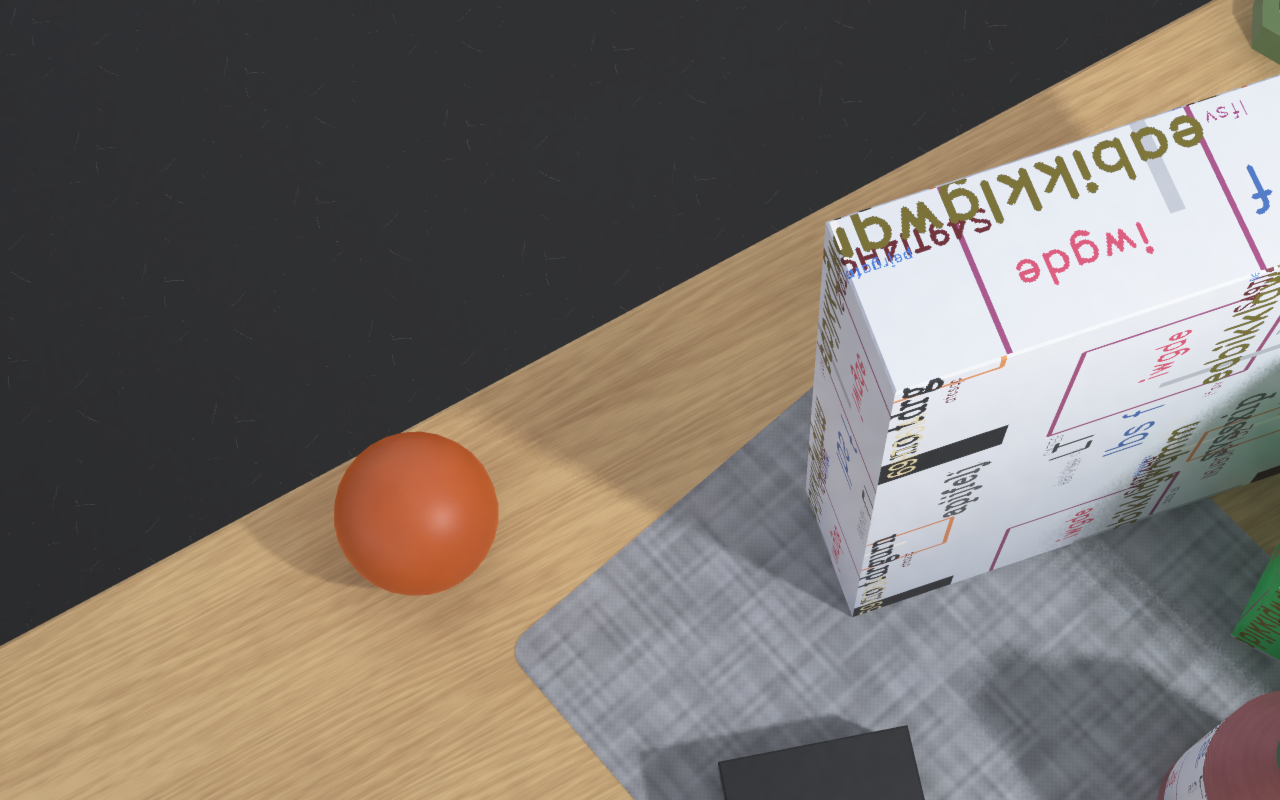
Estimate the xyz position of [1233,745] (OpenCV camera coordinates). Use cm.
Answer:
(20.4, 11.9, 68.7)

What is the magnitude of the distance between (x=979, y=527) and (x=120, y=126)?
4.139 ft

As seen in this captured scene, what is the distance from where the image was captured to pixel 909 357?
1.865ft

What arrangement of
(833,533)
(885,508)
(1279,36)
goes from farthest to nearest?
(1279,36), (833,533), (885,508)

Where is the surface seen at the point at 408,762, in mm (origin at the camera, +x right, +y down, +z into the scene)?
(-94, 148, 813)

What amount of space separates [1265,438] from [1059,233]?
229 millimetres

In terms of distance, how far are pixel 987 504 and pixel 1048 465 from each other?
33 mm

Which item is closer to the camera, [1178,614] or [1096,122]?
[1178,614]

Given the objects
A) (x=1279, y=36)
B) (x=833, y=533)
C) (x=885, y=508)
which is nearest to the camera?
(x=885, y=508)

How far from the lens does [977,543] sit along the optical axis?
2.529ft

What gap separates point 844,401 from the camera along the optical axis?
65.9 centimetres

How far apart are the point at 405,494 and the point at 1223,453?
0.316 m

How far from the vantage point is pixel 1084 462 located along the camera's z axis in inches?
27.86

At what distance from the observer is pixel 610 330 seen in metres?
0.871

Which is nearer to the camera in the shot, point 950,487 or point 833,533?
point 950,487

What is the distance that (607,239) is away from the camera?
1.752m

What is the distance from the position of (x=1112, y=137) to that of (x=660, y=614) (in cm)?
31.9

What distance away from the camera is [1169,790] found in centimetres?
76.7

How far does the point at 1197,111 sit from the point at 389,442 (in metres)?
0.354

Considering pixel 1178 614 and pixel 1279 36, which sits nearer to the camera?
pixel 1178 614

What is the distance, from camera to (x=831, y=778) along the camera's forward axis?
76.0 centimetres

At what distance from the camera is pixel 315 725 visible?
82.0 cm

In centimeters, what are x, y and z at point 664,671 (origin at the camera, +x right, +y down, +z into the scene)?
(1.0, 11.1, 81.9)
